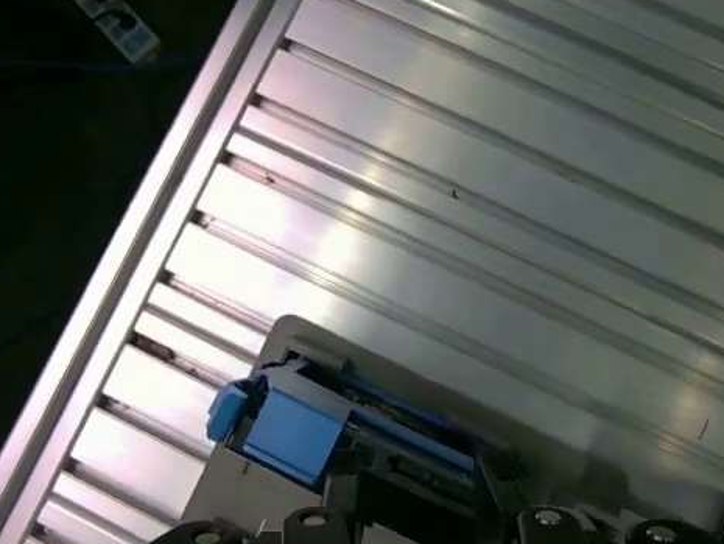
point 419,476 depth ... 20.6 centimeters
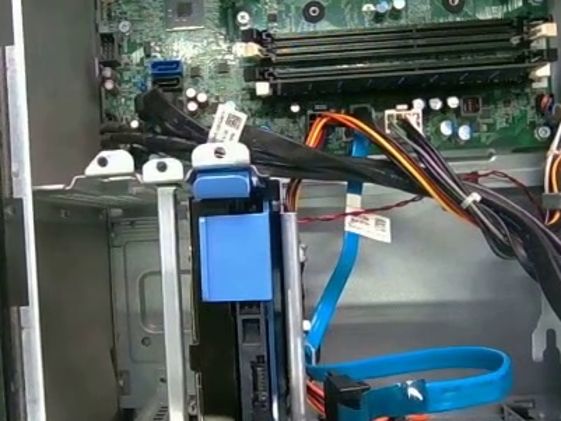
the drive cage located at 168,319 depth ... 17.0 centimeters
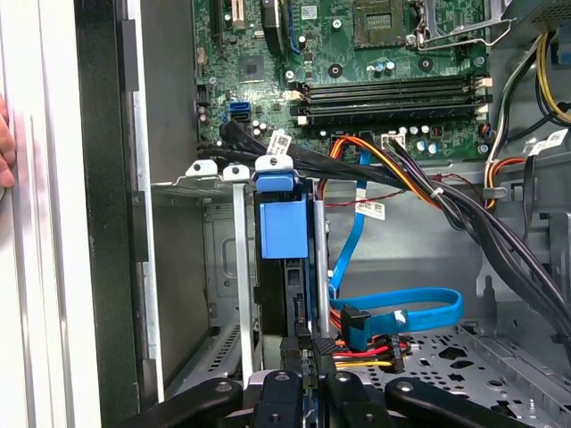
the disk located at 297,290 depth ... 17.0 centimeters
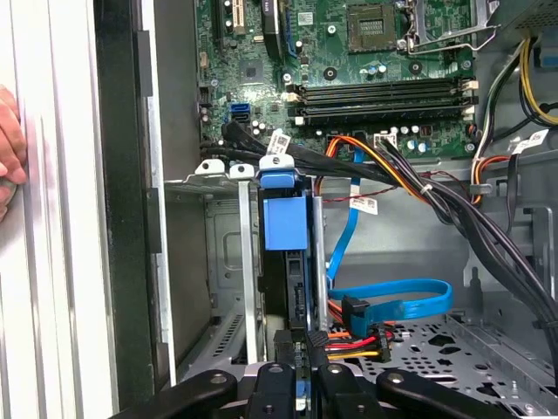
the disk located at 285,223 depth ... 17.5 centimeters
